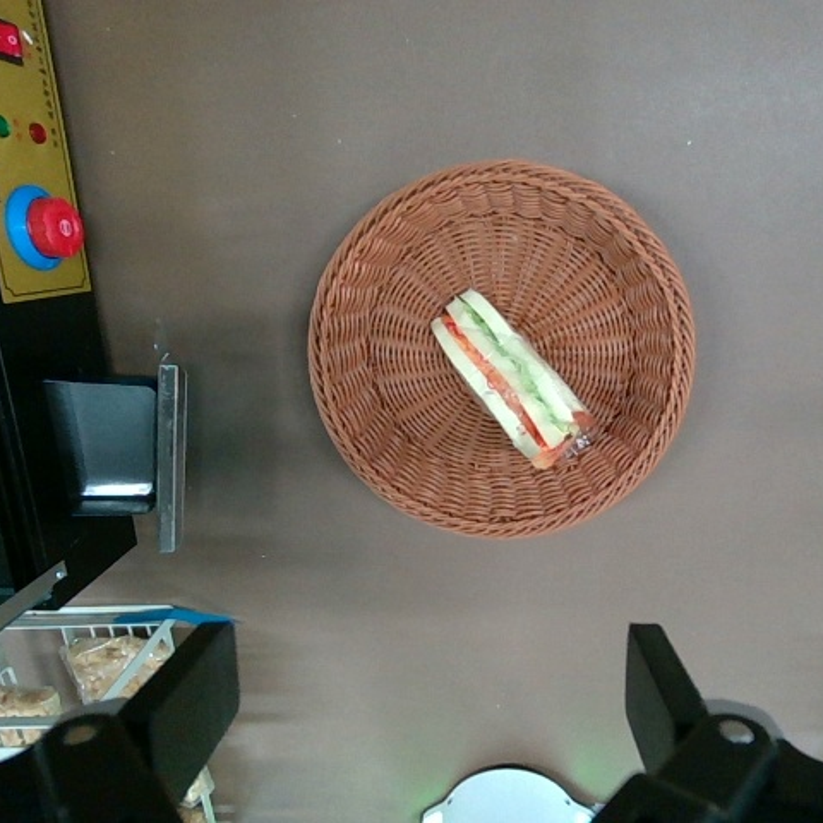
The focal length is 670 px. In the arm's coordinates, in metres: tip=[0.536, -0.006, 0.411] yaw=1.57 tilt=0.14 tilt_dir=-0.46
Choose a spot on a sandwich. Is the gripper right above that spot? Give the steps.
Sandwich: pixel (510, 376)
Going straight down, the gripper lands at: (495, 361)
Error right in the image ≈ 0.011 m
Error up in the image ≈ -0.009 m
Image right, in the arm's axes = (cos(yaw), sin(yaw)) = (cos(1.57), sin(1.57)) = (0.001, 1.000)
Image up, in the arm's axes = (-sin(yaw), cos(yaw)) = (-1.000, 0.001)
Move = error right · image right + error up · image up = 0.011 · (0.001, 1.000) + (-0.009) · (-1.000, 0.001) = (0.009, 0.011) m
Goal = tip + move = (0.536, -0.006) + (0.009, 0.011) = (0.545, 0.005) m
Length of the move = √(0.009² + 0.011²) = 0.014 m
Lined up (within 0.02 m)? 0.014 < 0.02, so yes
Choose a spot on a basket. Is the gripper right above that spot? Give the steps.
Basket: pixel (379, 259)
Going straight down, the gripper lands at: (495, 361)
Error right in the image ≈ -0.090 m
Error up in the image ≈ 0.069 m
Image right, in the arm's axes = (cos(yaw), sin(yaw)) = (cos(1.57), sin(1.57)) = (0.001, 1.000)
Image up, in the arm's axes = (-sin(yaw), cos(yaw)) = (-1.000, 0.001)
Move = error right · image right + error up · image up = -0.090 · (0.001, 1.000) + 0.069 · (-1.000, 0.001) = (-0.069, -0.090) m
Goal = tip + move = (0.536, -0.006) + (-0.069, -0.090) = (0.467, -0.096) m
Length of the move = √((-0.069)² + (-0.090)²) = 0.113 m
Lined up (within 0.02 m)? 0.113 ≥ 0.02, so no
